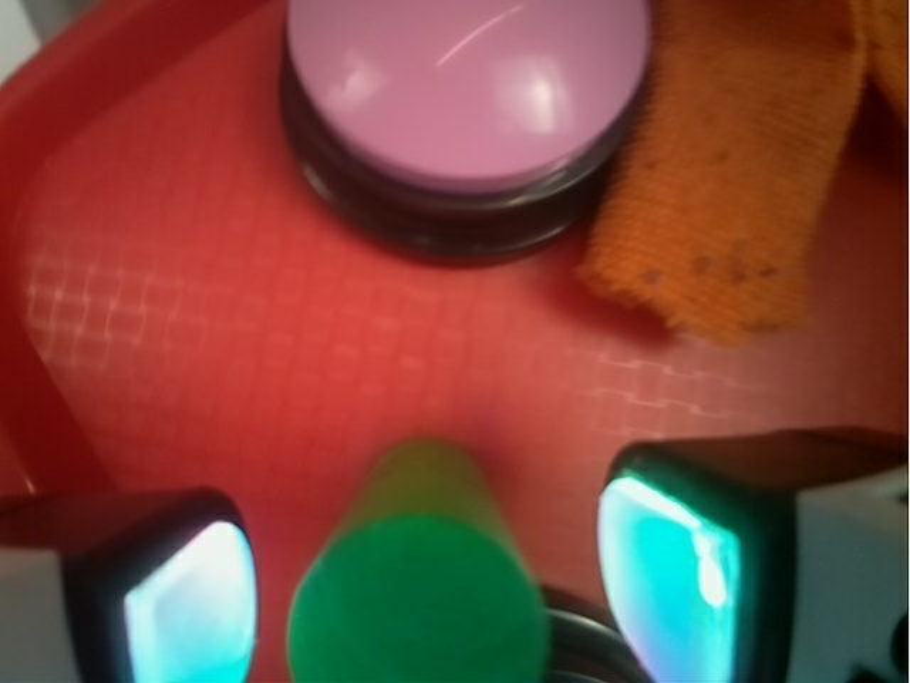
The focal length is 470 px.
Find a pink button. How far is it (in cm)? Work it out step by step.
Pixel: (457, 96)
Opposite edges: (309, 96), (632, 96)
Size in pixels = 632 − 309 = 323 px
Real size ≈ 6.0 cm
Distance from the camera = focal length × real size ÷ size in pixels = 470 × 6.0 ÷ 323 = 8.7 cm
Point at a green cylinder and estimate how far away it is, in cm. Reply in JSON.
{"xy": [421, 594], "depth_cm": 5.2}
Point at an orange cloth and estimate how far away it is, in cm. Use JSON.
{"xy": [703, 234], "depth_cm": 8.7}
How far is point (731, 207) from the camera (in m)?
0.087
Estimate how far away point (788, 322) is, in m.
0.104
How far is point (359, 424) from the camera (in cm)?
11.0
